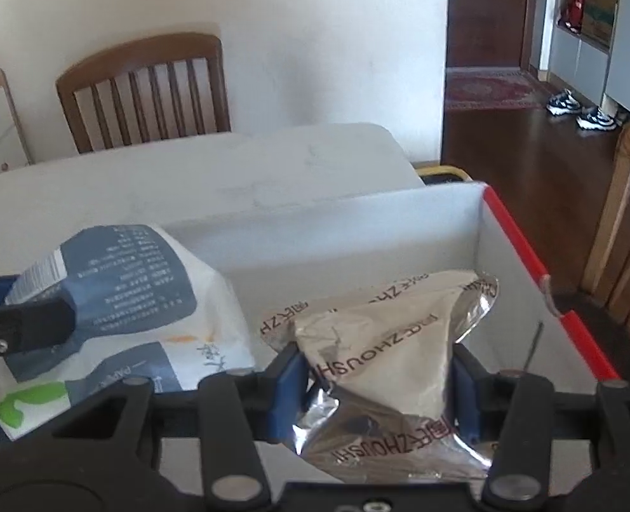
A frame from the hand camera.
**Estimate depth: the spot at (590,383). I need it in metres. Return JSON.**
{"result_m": 0.193}

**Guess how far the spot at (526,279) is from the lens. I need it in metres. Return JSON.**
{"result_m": 0.250}

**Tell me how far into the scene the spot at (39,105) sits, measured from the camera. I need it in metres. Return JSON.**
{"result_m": 1.190}

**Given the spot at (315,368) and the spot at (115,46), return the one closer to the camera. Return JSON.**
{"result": "spot at (315,368)"}

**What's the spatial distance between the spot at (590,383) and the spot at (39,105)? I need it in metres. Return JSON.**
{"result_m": 1.475}

